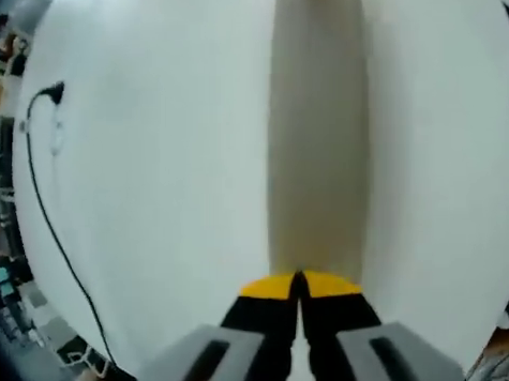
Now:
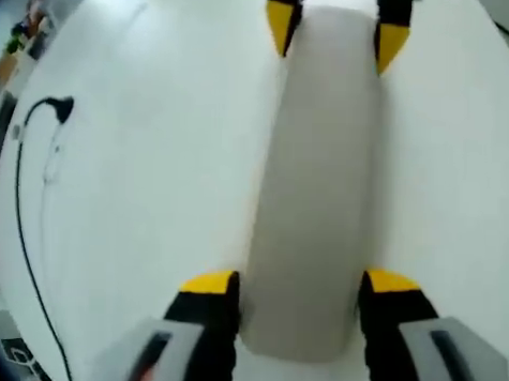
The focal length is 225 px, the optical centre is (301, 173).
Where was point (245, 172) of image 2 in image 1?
[182, 80]
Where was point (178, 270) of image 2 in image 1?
[146, 170]
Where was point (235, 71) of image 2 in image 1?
[173, 12]
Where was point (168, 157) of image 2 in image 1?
[133, 90]
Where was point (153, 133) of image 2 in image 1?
[122, 77]
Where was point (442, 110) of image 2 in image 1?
out of view
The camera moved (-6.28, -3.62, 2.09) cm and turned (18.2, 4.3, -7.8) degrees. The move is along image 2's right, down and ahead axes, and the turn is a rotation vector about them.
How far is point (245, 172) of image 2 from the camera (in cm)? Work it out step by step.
In image 1: (182, 80)
Lens distortion: too large to triangulate
Estimated depth ≈ 13.7 cm
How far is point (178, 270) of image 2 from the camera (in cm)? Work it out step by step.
In image 1: (146, 170)
Lens distortion: too large to triangulate
Estimated depth ≈ 12.0 cm
